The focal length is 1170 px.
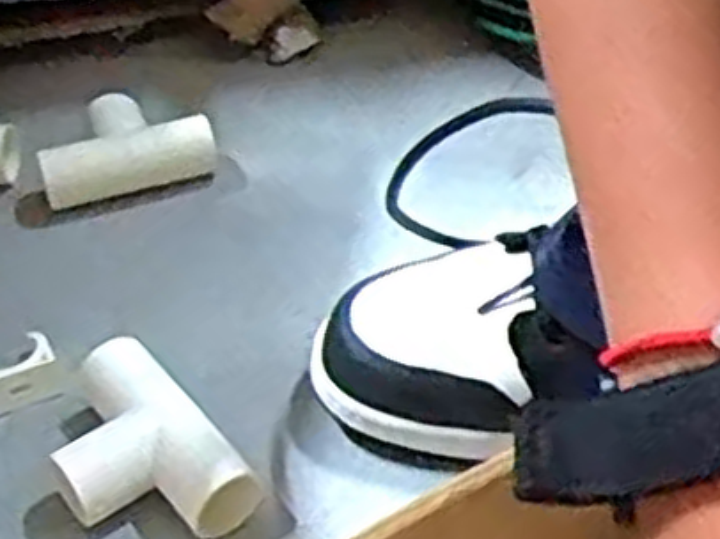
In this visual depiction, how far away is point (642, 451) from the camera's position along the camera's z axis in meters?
0.25

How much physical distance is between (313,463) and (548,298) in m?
0.11

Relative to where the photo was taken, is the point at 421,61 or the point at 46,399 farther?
the point at 421,61

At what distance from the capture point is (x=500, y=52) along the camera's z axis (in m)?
0.65

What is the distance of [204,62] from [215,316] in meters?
0.19

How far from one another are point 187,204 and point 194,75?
10.2 cm

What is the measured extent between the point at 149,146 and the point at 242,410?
15.2 cm

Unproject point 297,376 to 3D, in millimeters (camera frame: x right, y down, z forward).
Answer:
(-26, 45, 501)

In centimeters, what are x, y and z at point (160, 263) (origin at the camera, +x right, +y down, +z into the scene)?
(-9.1, -0.3, 54.7)

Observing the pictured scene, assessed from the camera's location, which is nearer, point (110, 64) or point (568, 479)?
point (568, 479)

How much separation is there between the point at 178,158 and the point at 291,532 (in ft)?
0.70

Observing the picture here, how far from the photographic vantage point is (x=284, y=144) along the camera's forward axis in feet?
1.97

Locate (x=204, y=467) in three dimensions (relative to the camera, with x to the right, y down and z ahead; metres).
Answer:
(-0.055, 0.070, 0.432)

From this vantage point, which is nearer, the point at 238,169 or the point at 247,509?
the point at 247,509

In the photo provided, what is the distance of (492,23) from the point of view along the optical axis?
2.135 feet

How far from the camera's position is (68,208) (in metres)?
0.56

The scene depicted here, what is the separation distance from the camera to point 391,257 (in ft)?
1.79

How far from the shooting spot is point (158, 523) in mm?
441

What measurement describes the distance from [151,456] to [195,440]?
0.66 inches

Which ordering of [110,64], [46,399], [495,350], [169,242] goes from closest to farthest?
[495,350] → [46,399] → [169,242] → [110,64]

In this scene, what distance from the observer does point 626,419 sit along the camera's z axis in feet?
0.82

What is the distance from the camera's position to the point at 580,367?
1.339ft

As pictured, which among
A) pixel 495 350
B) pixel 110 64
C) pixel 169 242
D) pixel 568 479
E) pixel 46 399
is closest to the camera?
pixel 568 479
